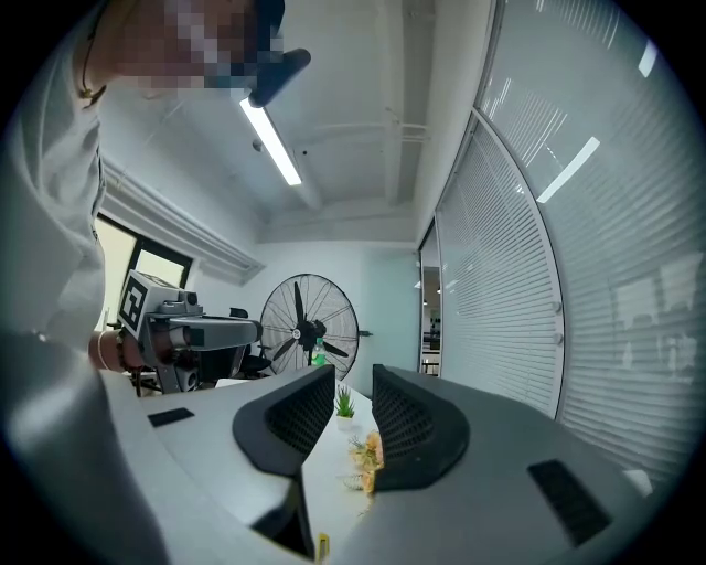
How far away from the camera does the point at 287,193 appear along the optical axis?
2855mm

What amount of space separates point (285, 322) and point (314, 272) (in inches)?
67.97

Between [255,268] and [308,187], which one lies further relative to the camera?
[255,268]

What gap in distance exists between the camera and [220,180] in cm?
207.7

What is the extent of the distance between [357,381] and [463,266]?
2050mm

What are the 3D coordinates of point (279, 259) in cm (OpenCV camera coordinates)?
(-141.6, -43.0, 295.8)

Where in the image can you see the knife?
[322,544]

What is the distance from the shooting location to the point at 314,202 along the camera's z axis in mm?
2957

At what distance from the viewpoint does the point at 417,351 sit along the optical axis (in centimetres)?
221.5

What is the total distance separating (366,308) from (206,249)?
2.709 meters

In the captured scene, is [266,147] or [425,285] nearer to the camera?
[266,147]

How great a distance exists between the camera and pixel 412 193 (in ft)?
9.410

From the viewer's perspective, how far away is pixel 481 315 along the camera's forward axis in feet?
2.680

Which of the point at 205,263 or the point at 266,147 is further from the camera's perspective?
the point at 205,263

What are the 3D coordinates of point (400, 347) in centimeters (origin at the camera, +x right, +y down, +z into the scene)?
(66.0, 92.4, 225.8)

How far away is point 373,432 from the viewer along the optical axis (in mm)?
309

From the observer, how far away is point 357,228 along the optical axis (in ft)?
9.641

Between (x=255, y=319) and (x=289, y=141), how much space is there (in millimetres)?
2932
